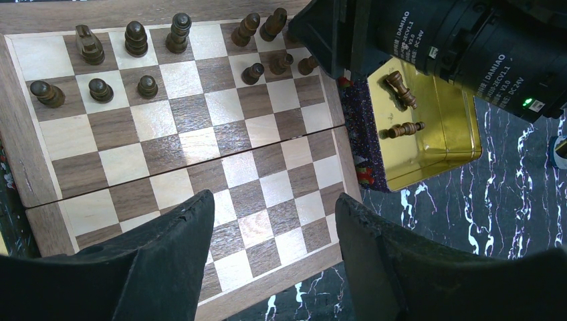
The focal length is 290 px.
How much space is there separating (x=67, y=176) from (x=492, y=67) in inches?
11.13

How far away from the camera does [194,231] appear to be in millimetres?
113

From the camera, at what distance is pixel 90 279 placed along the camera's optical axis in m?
0.051

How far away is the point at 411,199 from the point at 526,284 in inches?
15.22

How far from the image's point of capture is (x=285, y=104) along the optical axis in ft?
0.945

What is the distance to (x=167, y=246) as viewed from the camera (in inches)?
3.39

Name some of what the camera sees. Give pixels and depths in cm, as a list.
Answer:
- shiny gold rectangular tin (448, 154): 40.3 cm

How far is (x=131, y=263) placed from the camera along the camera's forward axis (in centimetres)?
6.6

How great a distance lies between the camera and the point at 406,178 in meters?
0.359

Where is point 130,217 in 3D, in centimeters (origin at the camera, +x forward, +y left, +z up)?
(23.1, 11.9, -4.4)

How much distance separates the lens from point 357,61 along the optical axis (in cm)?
20.5

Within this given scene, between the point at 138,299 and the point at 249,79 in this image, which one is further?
the point at 249,79

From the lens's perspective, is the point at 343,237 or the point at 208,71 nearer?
the point at 343,237

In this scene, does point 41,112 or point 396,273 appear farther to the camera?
point 41,112

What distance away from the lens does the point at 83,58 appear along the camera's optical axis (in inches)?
8.59

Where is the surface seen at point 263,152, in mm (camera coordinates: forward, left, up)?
(278, 14, 10)

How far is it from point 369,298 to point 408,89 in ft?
1.081

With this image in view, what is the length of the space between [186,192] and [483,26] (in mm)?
231
